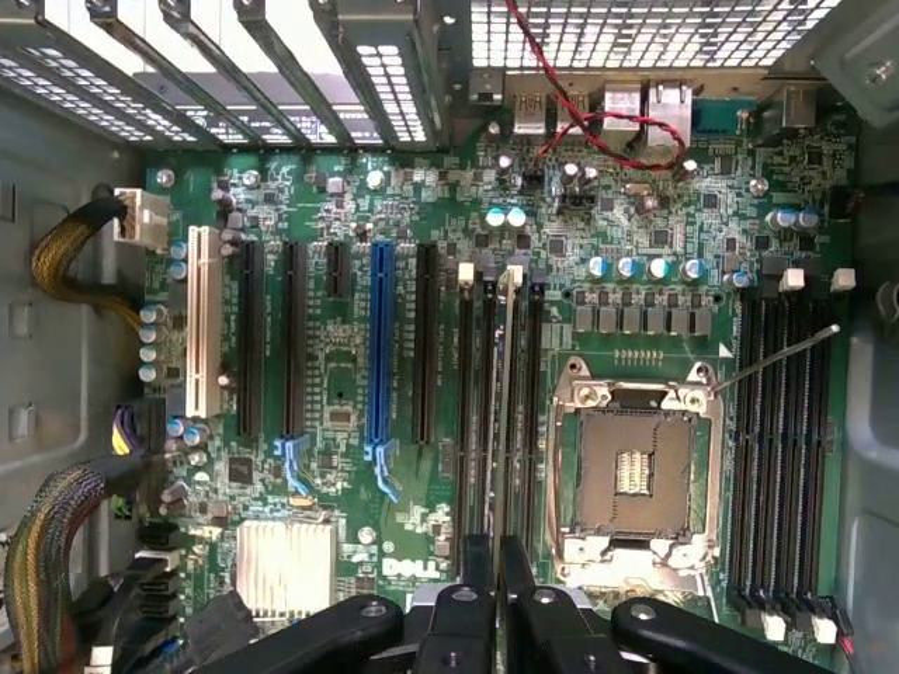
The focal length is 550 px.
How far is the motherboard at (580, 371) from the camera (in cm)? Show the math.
Physical span: about 31.8 cm
Opposite edges: (140, 349), (842, 385)
Apparent span = sqrt((842 - 140)^2 + (385 - 349)^2) = 703 px
Distance = focal length * physical span / apparent span = 550 * 31.8 / 703 = 24.9 cm
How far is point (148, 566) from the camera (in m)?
0.250
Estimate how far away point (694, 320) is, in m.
0.241
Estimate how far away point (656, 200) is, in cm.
23.5
